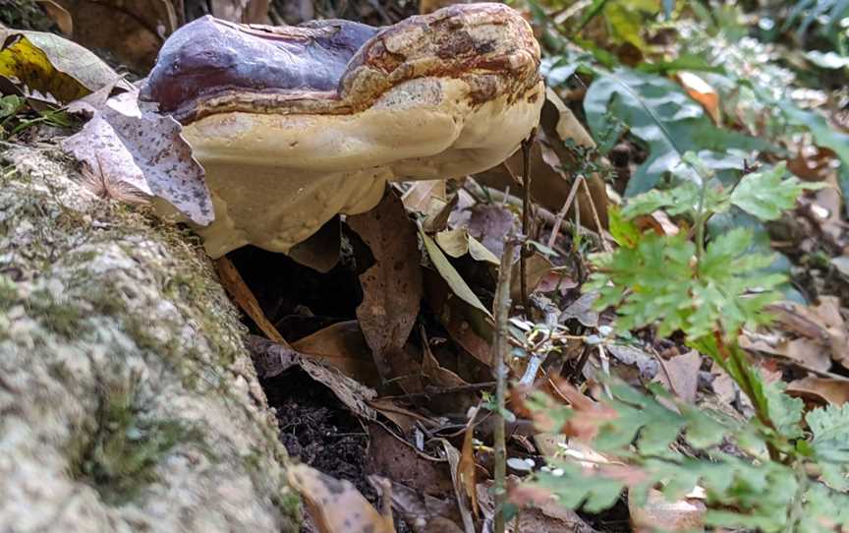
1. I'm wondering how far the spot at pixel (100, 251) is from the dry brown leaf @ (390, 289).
0.155m.
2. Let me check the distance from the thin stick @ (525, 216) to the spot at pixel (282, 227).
0.097m.
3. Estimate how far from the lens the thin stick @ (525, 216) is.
0.522m.
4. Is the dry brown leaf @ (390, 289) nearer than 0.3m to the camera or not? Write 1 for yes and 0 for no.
0
